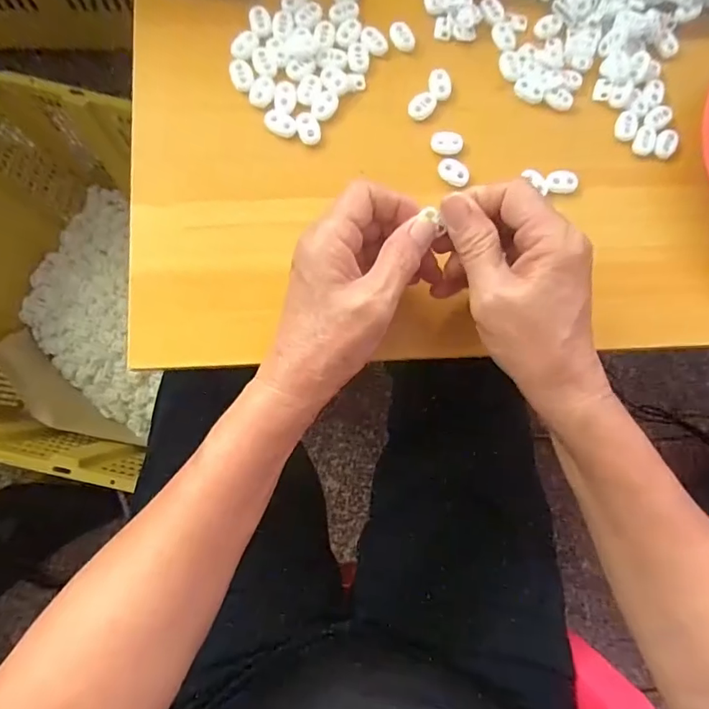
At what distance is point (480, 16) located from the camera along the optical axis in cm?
35.8

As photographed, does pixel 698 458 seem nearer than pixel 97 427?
Yes

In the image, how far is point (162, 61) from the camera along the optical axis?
0.325 m

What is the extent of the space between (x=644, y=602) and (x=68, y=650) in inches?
11.76

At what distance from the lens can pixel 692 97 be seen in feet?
1.194

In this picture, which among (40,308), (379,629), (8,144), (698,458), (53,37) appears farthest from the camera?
(53,37)

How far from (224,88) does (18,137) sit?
0.523 m

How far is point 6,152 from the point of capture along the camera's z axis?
66.1 cm

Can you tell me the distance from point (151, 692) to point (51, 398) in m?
0.540

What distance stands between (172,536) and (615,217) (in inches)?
13.88

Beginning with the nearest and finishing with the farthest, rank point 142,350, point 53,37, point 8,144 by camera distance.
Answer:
point 142,350, point 8,144, point 53,37

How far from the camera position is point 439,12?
1.178ft

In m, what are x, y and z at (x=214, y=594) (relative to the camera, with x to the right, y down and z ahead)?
(-0.079, 0.136, 0.276)

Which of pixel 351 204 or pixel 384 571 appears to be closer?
pixel 351 204

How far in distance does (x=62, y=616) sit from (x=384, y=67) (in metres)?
0.392

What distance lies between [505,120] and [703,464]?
1.393ft

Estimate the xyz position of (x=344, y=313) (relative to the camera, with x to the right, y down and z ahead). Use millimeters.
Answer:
(-5, -21, 247)

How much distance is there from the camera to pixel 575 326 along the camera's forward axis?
24.5 centimetres

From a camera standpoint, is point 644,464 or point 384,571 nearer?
point 644,464

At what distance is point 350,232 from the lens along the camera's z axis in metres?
0.258

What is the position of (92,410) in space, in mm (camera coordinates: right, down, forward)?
(-395, 85, 734)

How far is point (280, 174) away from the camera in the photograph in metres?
0.337

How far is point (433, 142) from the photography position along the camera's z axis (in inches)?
13.57
